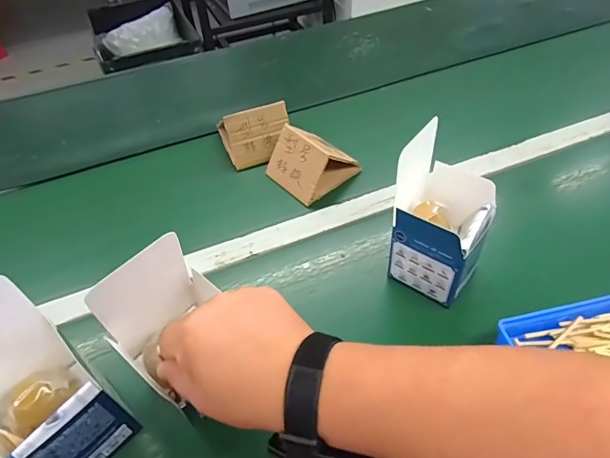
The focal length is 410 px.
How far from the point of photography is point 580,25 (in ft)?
3.284

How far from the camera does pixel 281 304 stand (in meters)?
0.306

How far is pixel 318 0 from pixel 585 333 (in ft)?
6.489

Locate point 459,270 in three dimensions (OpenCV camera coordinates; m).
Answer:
(0.160, 0.043, 0.430)

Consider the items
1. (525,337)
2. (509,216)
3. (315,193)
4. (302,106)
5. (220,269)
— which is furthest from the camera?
(509,216)

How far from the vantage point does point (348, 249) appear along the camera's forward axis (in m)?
0.545

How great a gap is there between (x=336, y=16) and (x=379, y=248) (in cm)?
186.7

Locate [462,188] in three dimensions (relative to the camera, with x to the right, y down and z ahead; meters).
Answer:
(0.174, -0.045, 0.459)

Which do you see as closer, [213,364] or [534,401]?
[534,401]

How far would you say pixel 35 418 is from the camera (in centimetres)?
34.3

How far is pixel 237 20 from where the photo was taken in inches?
77.43

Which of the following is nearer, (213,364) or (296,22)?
(213,364)

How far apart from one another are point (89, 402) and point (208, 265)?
22.3 cm

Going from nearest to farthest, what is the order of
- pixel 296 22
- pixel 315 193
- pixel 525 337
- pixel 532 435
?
pixel 532 435
pixel 525 337
pixel 315 193
pixel 296 22

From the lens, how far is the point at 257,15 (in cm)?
197.4

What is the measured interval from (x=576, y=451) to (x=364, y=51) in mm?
848

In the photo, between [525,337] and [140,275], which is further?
[525,337]

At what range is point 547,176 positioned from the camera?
4.803ft

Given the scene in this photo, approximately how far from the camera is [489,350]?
245mm

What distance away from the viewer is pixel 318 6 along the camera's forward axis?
6.567 feet

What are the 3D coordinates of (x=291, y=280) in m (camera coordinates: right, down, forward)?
(-0.017, 0.064, 0.519)

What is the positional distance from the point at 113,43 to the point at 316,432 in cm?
246.2

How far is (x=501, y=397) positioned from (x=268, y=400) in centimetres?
13.4
